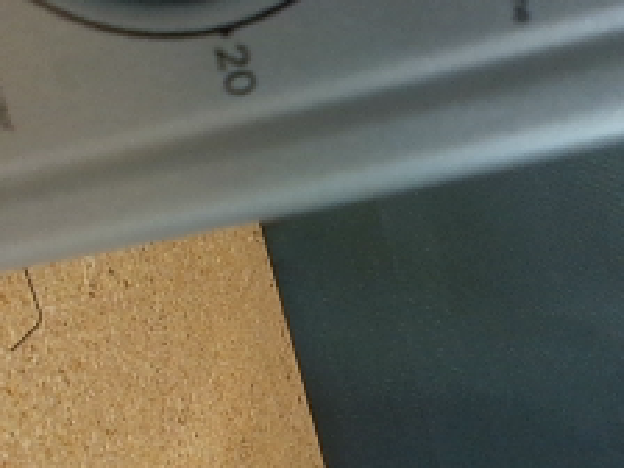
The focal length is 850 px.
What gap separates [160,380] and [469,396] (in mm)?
226

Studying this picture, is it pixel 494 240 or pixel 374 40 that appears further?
pixel 494 240

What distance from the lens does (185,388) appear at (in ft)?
1.104

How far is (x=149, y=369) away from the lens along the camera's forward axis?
1.008 feet

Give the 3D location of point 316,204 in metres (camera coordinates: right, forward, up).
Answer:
(0.000, 0.074, 0.003)

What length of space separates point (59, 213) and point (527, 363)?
424 millimetres

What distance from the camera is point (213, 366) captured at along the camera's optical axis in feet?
1.210

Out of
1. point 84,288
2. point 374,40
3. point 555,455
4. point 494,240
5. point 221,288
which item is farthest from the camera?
point 555,455

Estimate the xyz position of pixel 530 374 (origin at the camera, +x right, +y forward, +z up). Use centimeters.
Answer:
(11.9, 47.2, -7.6)

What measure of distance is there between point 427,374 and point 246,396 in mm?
127

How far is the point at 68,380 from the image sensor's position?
0.254 metres

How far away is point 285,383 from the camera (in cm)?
46.6

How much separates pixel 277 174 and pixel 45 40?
2.3cm

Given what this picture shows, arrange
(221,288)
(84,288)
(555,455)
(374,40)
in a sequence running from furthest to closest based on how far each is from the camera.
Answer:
(555,455)
(221,288)
(84,288)
(374,40)

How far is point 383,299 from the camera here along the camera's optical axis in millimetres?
475

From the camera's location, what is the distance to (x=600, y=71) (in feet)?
0.226

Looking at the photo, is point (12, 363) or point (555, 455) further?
point (555, 455)

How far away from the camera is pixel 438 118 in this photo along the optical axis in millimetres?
71

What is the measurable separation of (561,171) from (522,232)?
38 mm

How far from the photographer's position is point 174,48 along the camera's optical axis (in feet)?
0.232

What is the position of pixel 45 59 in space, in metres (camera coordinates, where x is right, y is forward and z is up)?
(-0.023, 0.072, 0.015)

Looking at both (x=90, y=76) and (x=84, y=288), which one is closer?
(x=90, y=76)
